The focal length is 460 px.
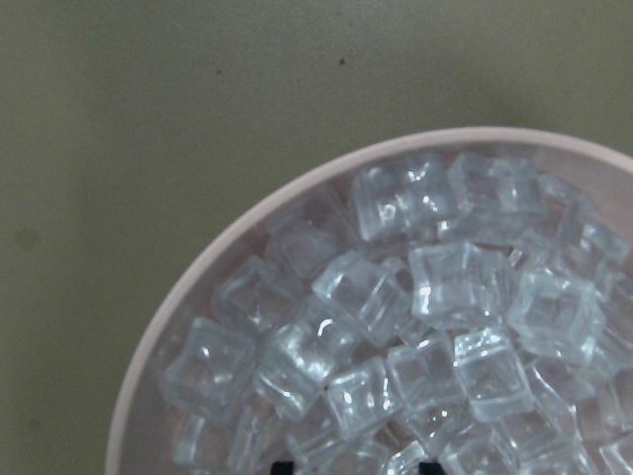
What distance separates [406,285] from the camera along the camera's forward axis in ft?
0.494

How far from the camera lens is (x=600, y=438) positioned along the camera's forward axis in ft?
0.542

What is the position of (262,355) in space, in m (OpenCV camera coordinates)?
(-0.018, 0.039, 0.151)

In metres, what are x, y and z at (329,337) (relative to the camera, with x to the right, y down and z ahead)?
(0.004, 0.035, 0.155)

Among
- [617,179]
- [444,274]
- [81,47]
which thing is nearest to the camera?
[617,179]

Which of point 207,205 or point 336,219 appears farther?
point 207,205

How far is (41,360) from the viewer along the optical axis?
0.706ft

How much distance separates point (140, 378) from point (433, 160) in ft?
0.317

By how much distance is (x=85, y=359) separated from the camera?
216mm

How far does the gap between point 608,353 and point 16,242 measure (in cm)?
24.5

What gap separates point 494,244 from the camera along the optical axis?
0.476 feet

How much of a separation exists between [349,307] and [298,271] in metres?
0.022

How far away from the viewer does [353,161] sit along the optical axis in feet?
0.383

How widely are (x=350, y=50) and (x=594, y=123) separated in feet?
0.395

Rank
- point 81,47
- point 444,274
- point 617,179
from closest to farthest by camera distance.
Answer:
point 617,179, point 444,274, point 81,47

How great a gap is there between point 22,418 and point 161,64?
0.588 ft

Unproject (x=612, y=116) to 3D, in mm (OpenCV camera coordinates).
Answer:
(140, -57, 216)

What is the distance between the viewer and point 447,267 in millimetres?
148

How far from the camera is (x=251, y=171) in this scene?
0.209 m

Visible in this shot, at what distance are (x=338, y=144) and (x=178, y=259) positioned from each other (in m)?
0.091

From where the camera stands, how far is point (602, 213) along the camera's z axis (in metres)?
0.137

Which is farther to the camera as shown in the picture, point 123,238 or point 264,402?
point 123,238

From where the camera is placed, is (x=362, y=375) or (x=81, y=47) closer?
(x=362, y=375)
